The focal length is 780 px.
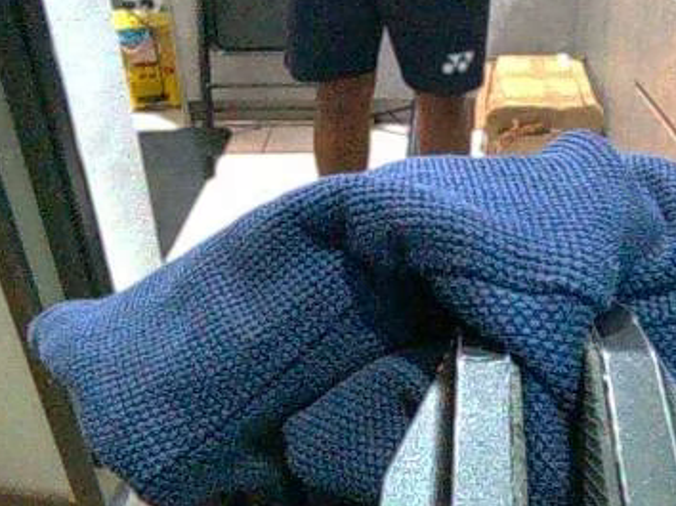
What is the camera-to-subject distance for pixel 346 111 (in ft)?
4.15

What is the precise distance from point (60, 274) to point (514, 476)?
3.184ft

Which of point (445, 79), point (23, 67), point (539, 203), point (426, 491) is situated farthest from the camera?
point (445, 79)

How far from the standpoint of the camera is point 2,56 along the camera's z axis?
0.84 metres

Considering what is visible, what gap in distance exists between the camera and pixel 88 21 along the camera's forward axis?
3.235 ft

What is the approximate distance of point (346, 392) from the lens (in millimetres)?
98

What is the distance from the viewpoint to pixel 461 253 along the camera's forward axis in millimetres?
85

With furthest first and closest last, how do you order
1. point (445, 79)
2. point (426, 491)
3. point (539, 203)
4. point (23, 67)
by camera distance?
point (445, 79) > point (23, 67) > point (539, 203) > point (426, 491)

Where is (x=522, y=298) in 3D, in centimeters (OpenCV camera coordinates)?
(2.0, 0.5, 8.2)

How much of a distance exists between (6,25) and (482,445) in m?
0.87

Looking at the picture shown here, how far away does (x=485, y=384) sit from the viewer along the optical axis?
78 mm

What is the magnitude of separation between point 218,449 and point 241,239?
0.087 ft

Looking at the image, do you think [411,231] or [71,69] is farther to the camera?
[71,69]

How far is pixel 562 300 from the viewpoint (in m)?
0.08

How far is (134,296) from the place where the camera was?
0.382 feet

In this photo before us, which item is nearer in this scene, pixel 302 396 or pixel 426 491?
pixel 426 491

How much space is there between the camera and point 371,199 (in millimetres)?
93

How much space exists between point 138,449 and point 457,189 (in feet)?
0.17

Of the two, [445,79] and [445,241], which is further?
[445,79]

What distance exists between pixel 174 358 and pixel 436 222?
3.9 centimetres

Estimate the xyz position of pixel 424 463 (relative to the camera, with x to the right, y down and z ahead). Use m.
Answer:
(0.008, 0.019, 0.072)

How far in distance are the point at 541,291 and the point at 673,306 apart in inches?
1.07

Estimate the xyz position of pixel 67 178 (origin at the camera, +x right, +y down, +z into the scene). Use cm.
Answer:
(-30.5, -8.6, 93.3)
